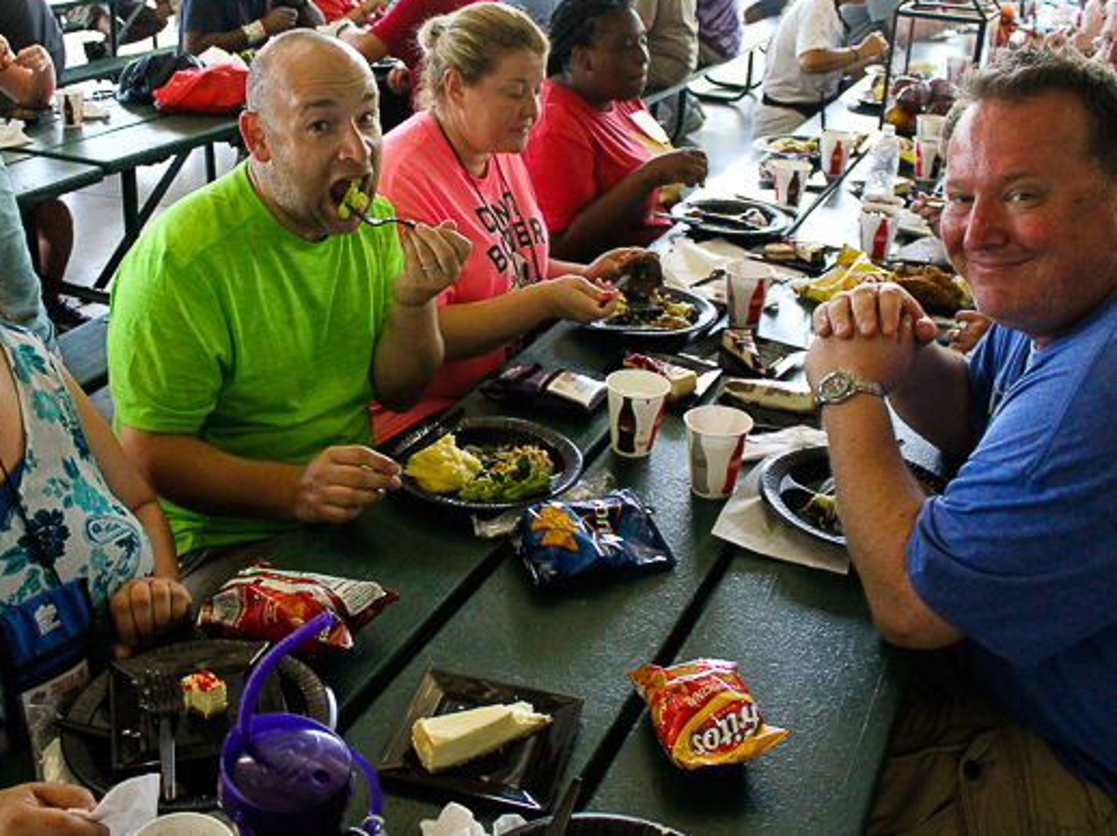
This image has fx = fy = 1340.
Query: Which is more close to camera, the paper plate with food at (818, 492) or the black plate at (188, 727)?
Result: black plate
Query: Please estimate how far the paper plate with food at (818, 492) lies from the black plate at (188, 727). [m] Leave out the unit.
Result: 0.80
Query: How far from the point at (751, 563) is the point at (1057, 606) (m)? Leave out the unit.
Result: 0.32
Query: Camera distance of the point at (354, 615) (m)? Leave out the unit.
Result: 1.30
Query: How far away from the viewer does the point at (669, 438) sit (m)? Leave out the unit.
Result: 1.72
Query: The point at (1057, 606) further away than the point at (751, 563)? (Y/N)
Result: N
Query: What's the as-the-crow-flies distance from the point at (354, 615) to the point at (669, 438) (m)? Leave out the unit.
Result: 0.59
